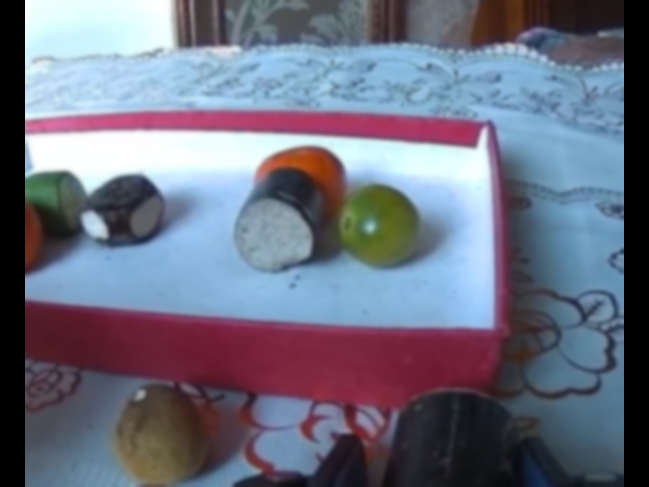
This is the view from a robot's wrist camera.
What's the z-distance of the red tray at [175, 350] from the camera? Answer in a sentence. The red tray at [175, 350] is at a depth of 0.192 m.
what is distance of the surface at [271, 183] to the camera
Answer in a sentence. The estimated depth of the surface at [271, 183] from the camera is 0.257 m.
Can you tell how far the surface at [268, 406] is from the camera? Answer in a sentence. Relative to the camera, the surface at [268, 406] sits at a depth of 0.196 m.
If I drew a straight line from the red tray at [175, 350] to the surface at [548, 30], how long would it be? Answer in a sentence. Measured in 3D, the distance from the red tray at [175, 350] to the surface at [548, 30] is 1.186 m.
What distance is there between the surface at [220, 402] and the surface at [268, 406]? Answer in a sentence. The vector from the surface at [220, 402] to the surface at [268, 406] has a length of 0.017 m.
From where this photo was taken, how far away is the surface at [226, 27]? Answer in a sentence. The distance between the lens and the surface at [226, 27] is 0.975 m.
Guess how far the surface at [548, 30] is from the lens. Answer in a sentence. Measured from the camera, the surface at [548, 30] is 1.152 m away.
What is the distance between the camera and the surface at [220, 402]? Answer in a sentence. The depth at the surface at [220, 402] is 0.197 m.
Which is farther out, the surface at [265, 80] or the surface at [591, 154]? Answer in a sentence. Of the surface at [265, 80] and the surface at [591, 154], the one sitting further away is the surface at [265, 80].
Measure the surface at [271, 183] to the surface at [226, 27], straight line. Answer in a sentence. A straight line from the surface at [271, 183] to the surface at [226, 27] would be 0.808 m long.
